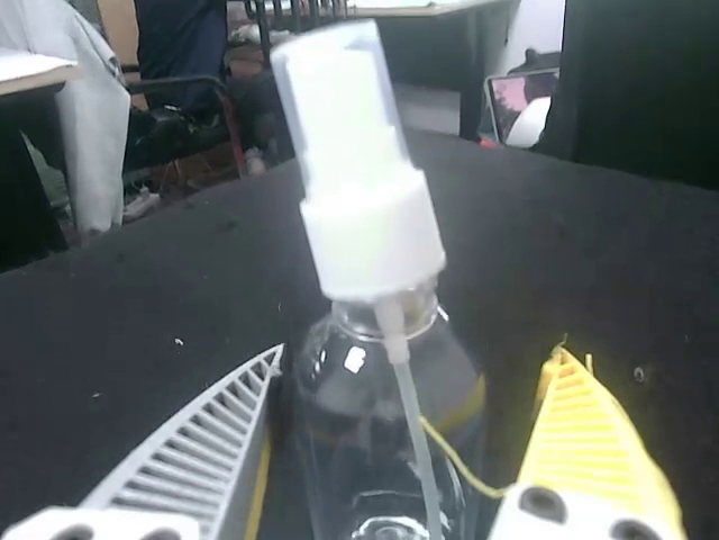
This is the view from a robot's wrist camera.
Comparing the capped bottle at [376, 451] and the point at [252, 253], the more distant object is the point at [252, 253].
Comparing the point at [20, 101] and the point at [175, 428], the more distant object is the point at [20, 101].
Comparing the point at [275, 147] and the point at [402, 168], the more distant object is the point at [275, 147].
